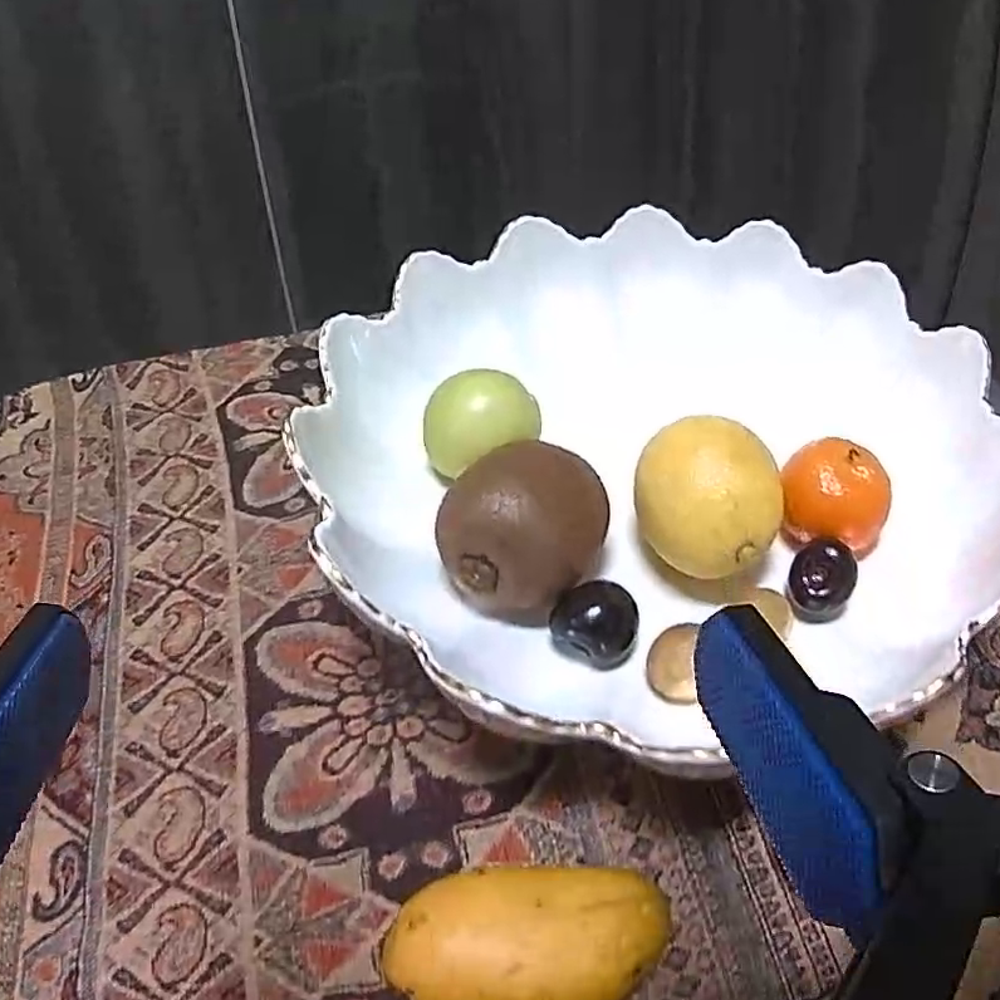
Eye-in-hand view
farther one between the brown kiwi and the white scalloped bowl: white scalloped bowl
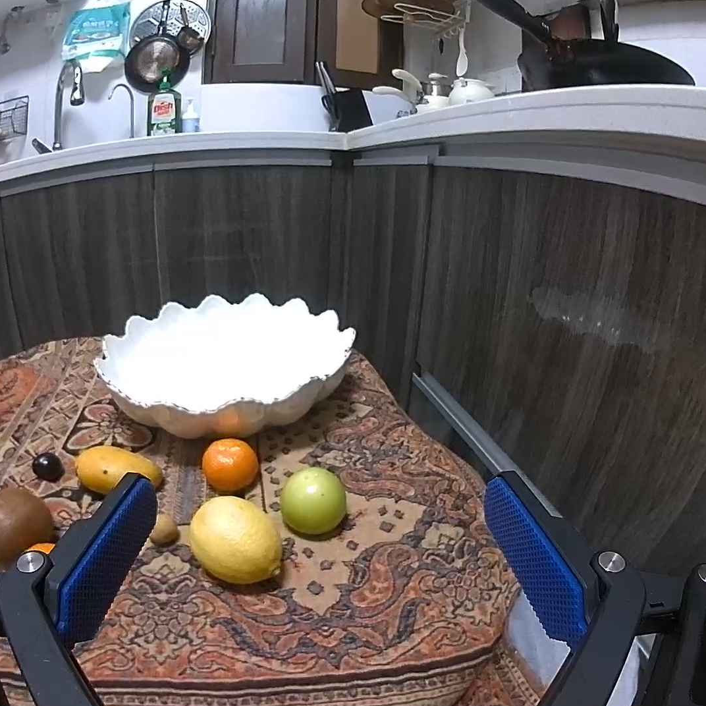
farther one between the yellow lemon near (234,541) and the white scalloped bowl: white scalloped bowl
